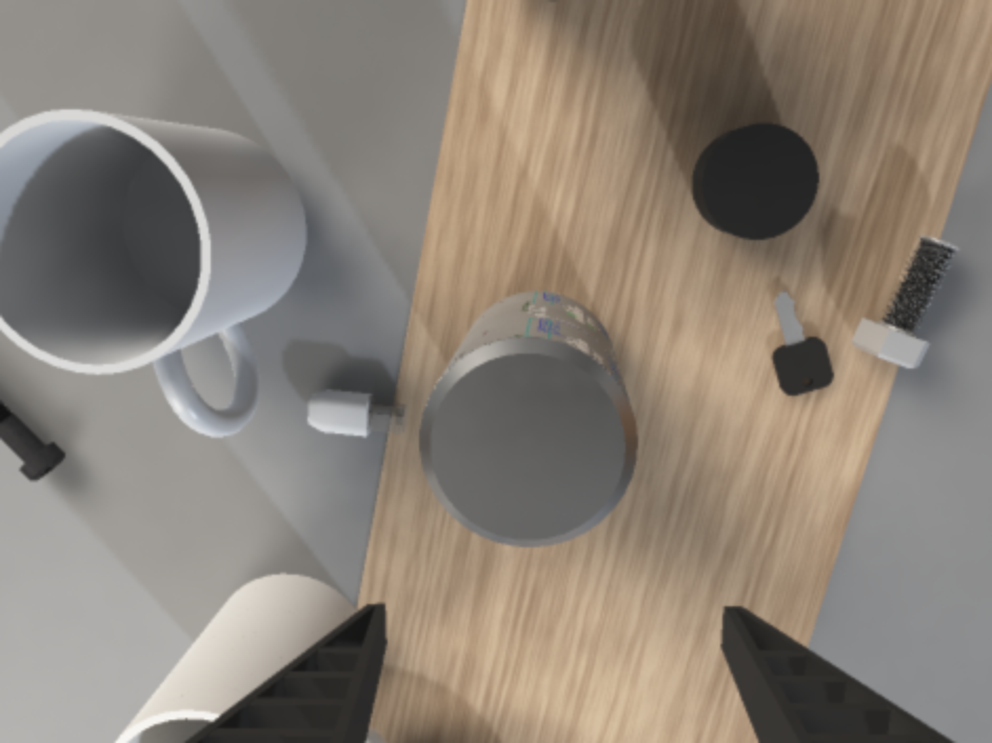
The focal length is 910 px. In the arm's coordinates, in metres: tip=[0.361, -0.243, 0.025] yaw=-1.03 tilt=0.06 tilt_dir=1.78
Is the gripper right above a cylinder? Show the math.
Cylinder: at (755, 182)
Where the gripper would land: (556, 456)
Gap right in the picture ≈ 0.072 m
Gap up in the picture ≈ 0.078 m
Picture right, in the arm's axes = (cos(yaw), sin(yaw)) = (cos(-1.03), sin(-1.03)) = (0.515, -0.857)
Picture up, in the arm's axes = (-sin(yaw), cos(yaw)) = (0.857, 0.515)
Move = gap right × picture right + gap up × picture up = 0.072 × (0.515, -0.857) + 0.078 × (0.857, 0.515) = (0.104, -0.022) m
Goal = tip + move = (0.361, -0.243) + (0.104, -0.022) = (0.465, -0.265) m
Distance to move = √(0.104² + (-0.022)²) = 0.106 m
Lined up (within 0.02 m)? 0.106 ≥ 0.02, so no
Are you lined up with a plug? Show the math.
Plug: at (354, 413)
Where the gripper would land: (556, 456)
Gap right in the picture ≈ -0.085 m
Gap up in the picture ≈ -0.015 m (measured parallel to the ground, though from here the point appears above the landing spot)
Picture right, in the arm's axes = (cos(yaw), sin(yaw)) = (cos(-1.03), sin(-1.03)) = (0.515, -0.857)
Picture up, in the arm's axes = (-sin(yaw), cos(yaw)) = (0.857, 0.515)
Move = gap right × picture right + gap up × picture up = -0.085 × (0.515, -0.857) + (-0.015) × (0.857, 0.515) = (-0.057, 0.065) m
Goal = tip + move = (0.361, -0.243) + (-0.057, 0.065) = (0.304, -0.178) m
Distance to move = √((-0.057)² + 0.065²) = 0.086 m
Lined up (within 0.02 m)? 0.086 ≥ 0.02, so no
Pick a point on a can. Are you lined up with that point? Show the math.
Can: at (531, 424)
Where the gripper would land: (556, 456)
Gap right in the picture ≈ -0.007 m
Gap up in the picture ≈ 0.010 m
Picture right, in the arm's axes = (cos(yaw), sin(yaw)) = (cos(-1.03), sin(-1.03)) = (0.515, -0.857)
Picture up, in the arm's axes = (-sin(yaw), cos(yaw)) = (0.857, 0.515)
Move = gap right × picture right + gap up × picture up = -0.007 × (0.515, -0.857) + 0.010 × (0.857, 0.515) = (0.005, 0.011) m
Goal = tip + move = (0.361, -0.243) + (0.005, 0.011) = (0.366, -0.232) m
Distance to move = √(0.005² + 0.011²) = 0.012 m
Lined up (within 0.02 m)? 0.012 < 0.02, so yes
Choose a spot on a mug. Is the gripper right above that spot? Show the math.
Mug: at (234, 668)
Where the gripper would land: (556, 456)
Gap right in the picture ≈ -0.119 m
Gap up in the picture ≈ -0.097 m
Picture right, in the arm's axes = (cos(yaw), sin(yaw)) = (cos(-1.03), sin(-1.03)) = (0.515, -0.857)
Picture up, in the arm's axes = (-sin(yaw), cos(yaw)) = (0.857, 0.515)
Move = gap right × picture right + gap up × picture up = -0.119 × (0.515, -0.857) + (-0.097) × (0.857, 0.515) = (-0.144, 0.052) m
Goal = tip + move = (0.361, -0.243) + (-0.144, 0.052) = (0.217, -0.191) m
Distance to move = √((-0.144)² + 0.052²) = 0.153 m
Lined up (within 0.02 m)? 0.153 ≥ 0.02, so no
